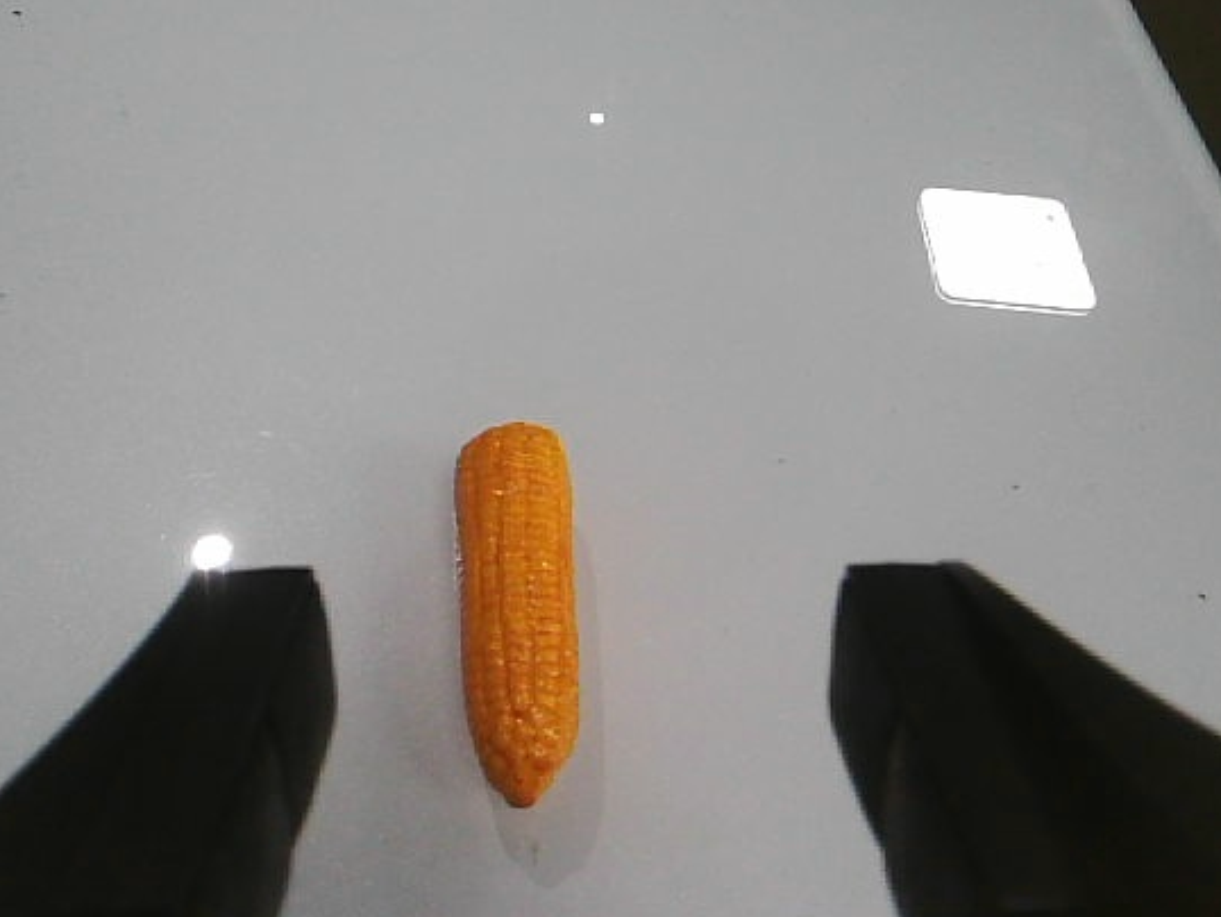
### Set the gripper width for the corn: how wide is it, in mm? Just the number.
39

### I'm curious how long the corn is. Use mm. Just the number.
133

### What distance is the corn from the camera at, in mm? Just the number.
373

